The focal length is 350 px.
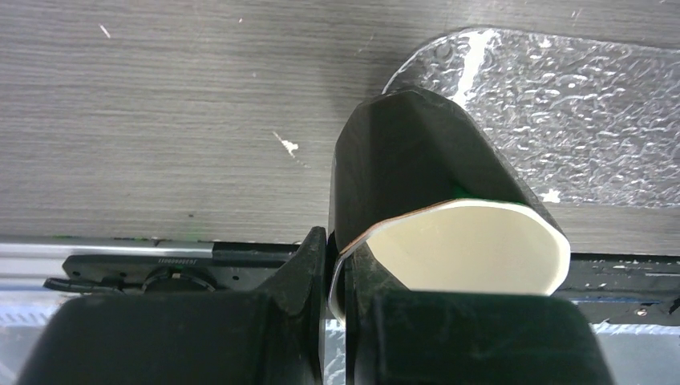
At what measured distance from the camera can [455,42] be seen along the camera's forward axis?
19.8 cm

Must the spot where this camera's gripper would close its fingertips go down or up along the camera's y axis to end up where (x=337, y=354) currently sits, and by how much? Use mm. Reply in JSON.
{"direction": "down", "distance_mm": 177}

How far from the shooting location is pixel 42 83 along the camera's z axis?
8.18 inches

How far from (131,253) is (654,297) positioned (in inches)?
20.86

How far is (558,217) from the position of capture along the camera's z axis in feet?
0.957

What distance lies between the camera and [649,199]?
27.9 centimetres

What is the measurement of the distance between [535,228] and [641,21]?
16.8 centimetres

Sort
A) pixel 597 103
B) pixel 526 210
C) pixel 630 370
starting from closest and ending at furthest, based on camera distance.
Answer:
pixel 526 210 < pixel 597 103 < pixel 630 370

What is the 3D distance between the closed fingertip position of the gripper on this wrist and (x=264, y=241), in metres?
0.167

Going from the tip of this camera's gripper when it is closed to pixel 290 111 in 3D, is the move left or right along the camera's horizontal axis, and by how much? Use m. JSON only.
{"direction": "left", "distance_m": 0.029}

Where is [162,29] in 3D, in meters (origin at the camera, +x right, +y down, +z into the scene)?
(-0.098, -0.092, 0.190)

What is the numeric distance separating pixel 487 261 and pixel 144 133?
22.2cm

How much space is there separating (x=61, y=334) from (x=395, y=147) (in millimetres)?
104

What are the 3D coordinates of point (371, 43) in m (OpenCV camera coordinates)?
(0.018, -0.087, 0.198)

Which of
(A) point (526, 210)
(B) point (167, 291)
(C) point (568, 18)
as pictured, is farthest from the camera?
(B) point (167, 291)

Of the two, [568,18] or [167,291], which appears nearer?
[568,18]

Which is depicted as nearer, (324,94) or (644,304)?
(324,94)

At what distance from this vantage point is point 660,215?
292mm

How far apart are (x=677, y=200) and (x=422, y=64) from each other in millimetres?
252

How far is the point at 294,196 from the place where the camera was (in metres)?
0.270

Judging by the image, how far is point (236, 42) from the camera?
0.196 m

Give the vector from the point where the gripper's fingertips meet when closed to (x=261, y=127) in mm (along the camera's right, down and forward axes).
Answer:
(-49, -62, 81)

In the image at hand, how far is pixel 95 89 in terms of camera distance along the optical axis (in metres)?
0.211

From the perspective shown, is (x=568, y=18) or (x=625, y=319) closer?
(x=568, y=18)

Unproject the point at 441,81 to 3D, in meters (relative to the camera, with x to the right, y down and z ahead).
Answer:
(0.063, -0.070, 0.213)

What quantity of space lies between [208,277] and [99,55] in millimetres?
194

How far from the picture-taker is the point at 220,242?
0.303m
